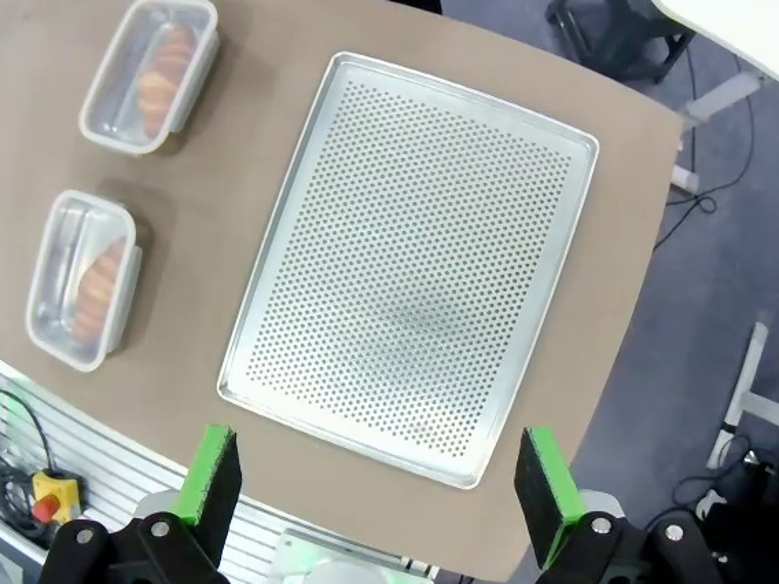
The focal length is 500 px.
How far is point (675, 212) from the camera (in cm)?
133.0
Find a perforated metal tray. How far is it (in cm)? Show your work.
Location: (419, 259)
Edges: (344, 446), (471, 89)
Span in pixels = √((471 - 344)² + (446 - 89)²) = 379 px
Physical span ≈ 41.3 cm
Depth = focal length × physical span / span in pixels = 500 × 41.3 / 379 = 54.5 cm
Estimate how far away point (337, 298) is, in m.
0.53
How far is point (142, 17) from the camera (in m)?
0.49
